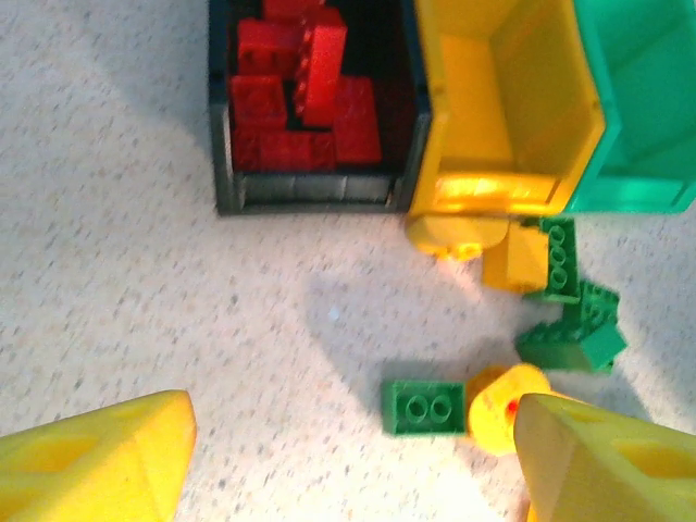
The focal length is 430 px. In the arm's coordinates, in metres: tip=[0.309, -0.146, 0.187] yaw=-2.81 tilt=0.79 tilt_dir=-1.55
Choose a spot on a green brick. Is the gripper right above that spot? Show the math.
Green brick: at (424, 406)
Going straight down, the gripper lands at: (270, 392)
Offset right in the image ~ 0.090 m
Offset up in the image ~ -0.008 m
Image right, in the arm's axes = (cos(yaw), sin(yaw)) = (cos(-2.81), sin(-2.81)) = (-0.946, -0.326)
Image up, in the arm's axes = (-sin(yaw), cos(yaw)) = (0.326, -0.946)
Move = offset right * image right + offset up * image up = 0.090 * (-0.946, -0.326) + (-0.008) * (0.326, -0.946) = (-0.088, -0.022) m
Target = tip + move = (0.309, -0.146) + (-0.088, -0.022) = (0.221, -0.168) m
Length of the move = sqrt((-0.088)**2 + (-0.022)**2) = 0.091 m
Lined up (within 0.02 m)? 0.091 >= 0.02, so no
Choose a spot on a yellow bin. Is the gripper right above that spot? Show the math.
Yellow bin: at (511, 109)
Going straight down, the gripper lands at: (270, 392)
Offset right in the image ~ 0.179 m
Offset up in the image ~ 0.218 m
Image right, in the arm's axes = (cos(yaw), sin(yaw)) = (cos(-2.81), sin(-2.81)) = (-0.946, -0.326)
Image up, in the arm's axes = (-sin(yaw), cos(yaw)) = (0.326, -0.946)
Move = offset right * image right + offset up * image up = 0.179 * (-0.946, -0.326) + 0.218 * (0.326, -0.946) = (-0.098, -0.265) m
Target = tip + move = (0.309, -0.146) + (-0.098, -0.265) = (0.211, -0.411) m
Length of the move = sqrt((-0.098)**2 + (-0.265)**2) = 0.283 m
Lined up (within 0.02 m)? 0.283 >= 0.02, so no
